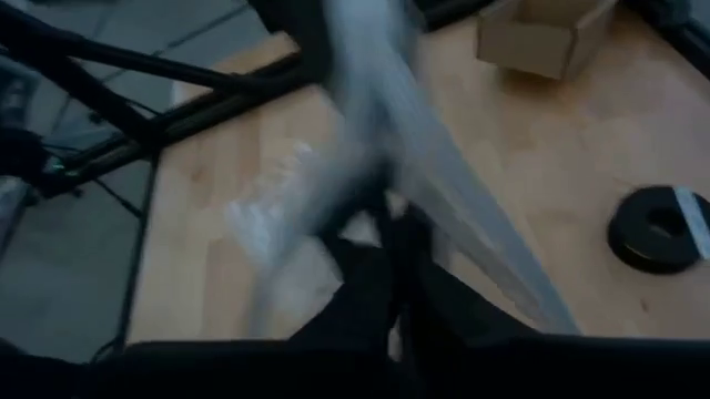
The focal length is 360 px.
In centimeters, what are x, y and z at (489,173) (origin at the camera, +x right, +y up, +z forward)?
(14.3, 3.0, 39.1)

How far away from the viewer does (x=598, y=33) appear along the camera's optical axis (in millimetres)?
392

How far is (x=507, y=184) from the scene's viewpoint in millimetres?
378

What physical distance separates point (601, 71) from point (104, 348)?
27.23 inches

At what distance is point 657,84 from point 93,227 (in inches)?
85.07

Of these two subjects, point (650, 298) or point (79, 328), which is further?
point (79, 328)

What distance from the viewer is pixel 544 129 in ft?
1.29

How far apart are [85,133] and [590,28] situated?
8.225 feet

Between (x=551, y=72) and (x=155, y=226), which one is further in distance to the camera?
(x=155, y=226)

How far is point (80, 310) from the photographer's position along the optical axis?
5.002ft

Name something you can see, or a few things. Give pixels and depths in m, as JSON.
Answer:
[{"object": "cardboard box", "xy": [537, 32], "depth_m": 0.364}, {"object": "small black disc", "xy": [656, 226], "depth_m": 0.285}]

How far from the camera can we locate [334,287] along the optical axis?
391mm

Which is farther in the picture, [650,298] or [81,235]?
[81,235]

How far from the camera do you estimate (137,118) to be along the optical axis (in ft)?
1.93

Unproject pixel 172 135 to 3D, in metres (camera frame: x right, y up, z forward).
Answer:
(-0.324, 0.113, 0.623)

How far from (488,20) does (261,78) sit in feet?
1.17

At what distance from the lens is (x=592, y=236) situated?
12.78 inches

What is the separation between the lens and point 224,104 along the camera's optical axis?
60.3cm
